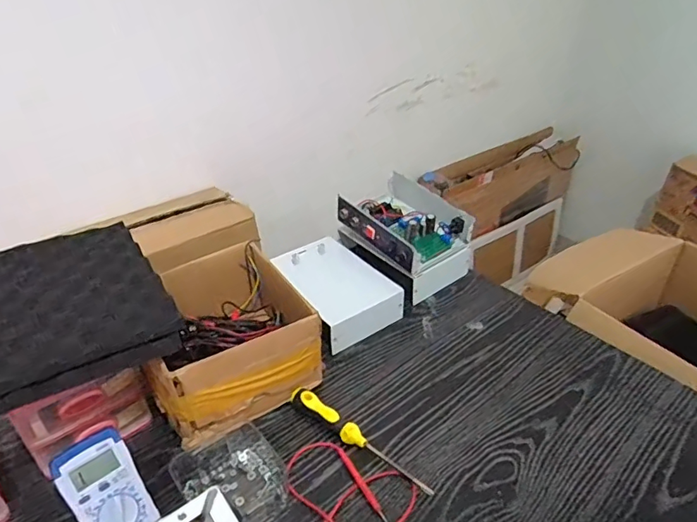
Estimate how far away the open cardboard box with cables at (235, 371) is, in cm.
69.3
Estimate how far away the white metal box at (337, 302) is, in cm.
82.6
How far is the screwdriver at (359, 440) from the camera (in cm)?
61.5
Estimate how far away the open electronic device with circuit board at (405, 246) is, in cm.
90.4
